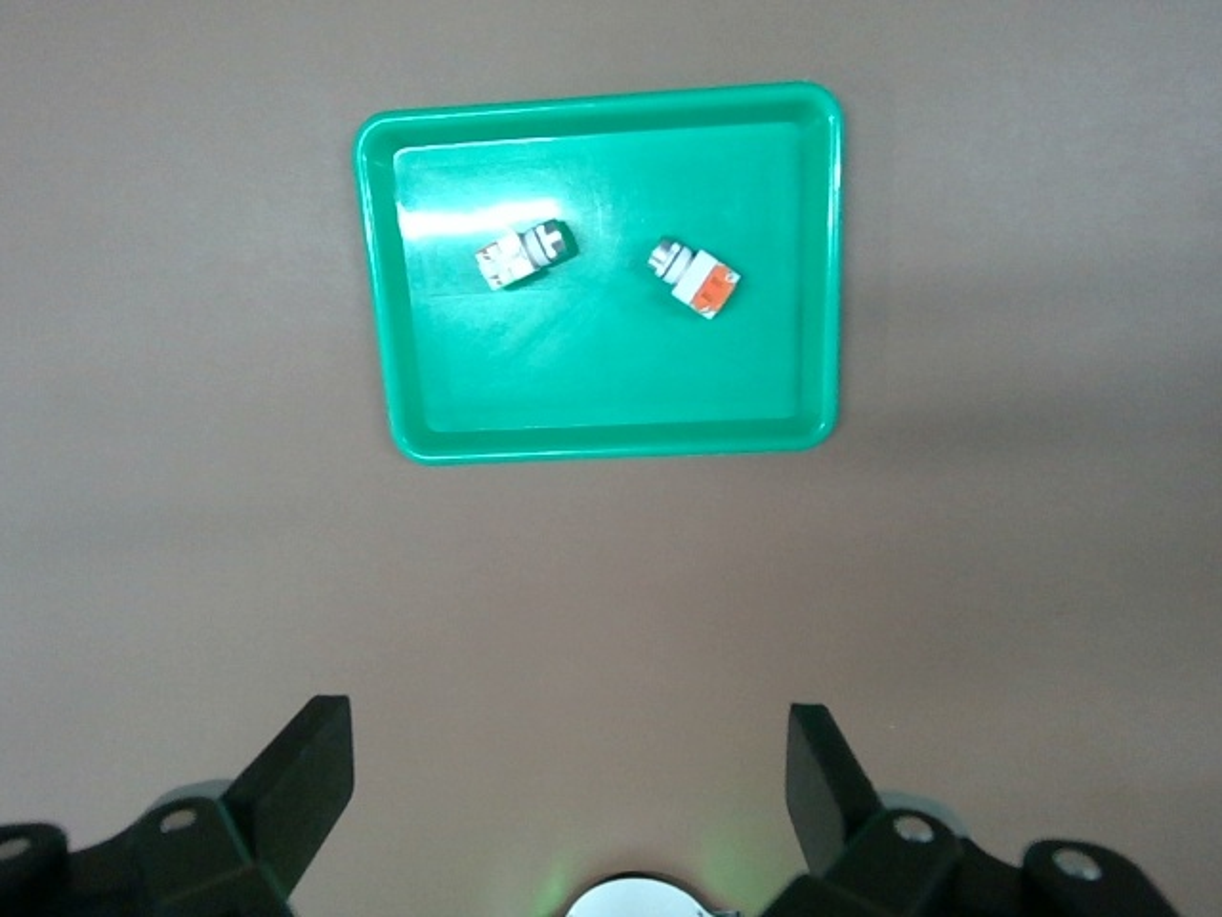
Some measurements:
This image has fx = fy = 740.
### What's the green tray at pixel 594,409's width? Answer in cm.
34 cm

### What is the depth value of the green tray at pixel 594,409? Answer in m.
0.58 m

